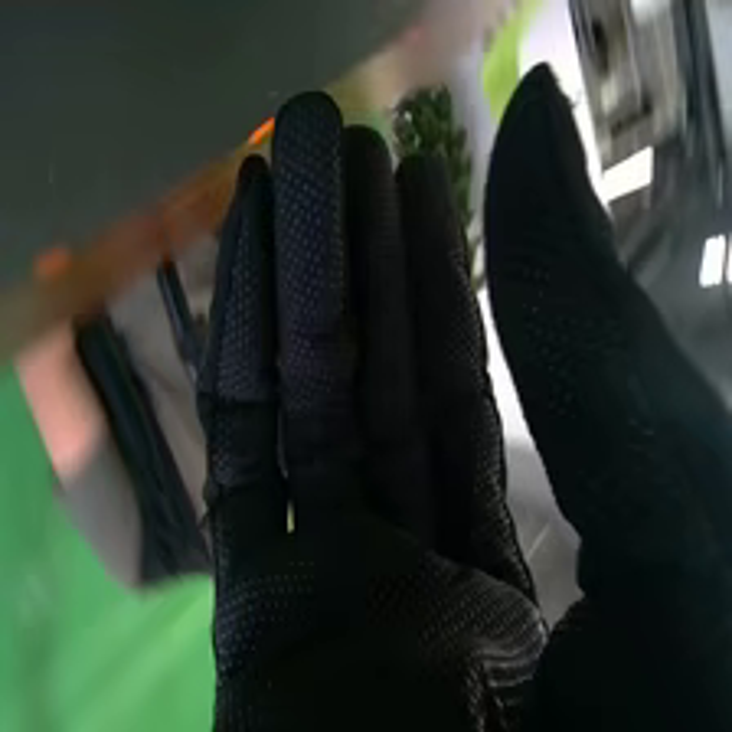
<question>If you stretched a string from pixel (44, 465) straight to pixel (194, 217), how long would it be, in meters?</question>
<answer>1.08 m</answer>
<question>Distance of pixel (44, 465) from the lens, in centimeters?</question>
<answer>105 cm</answer>
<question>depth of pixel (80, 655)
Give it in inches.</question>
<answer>42 in</answer>
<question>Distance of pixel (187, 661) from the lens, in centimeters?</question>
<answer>120 cm</answer>
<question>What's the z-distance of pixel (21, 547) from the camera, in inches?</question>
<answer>40 in</answer>
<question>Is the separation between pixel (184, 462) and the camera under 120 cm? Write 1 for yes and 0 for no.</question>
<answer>1</answer>
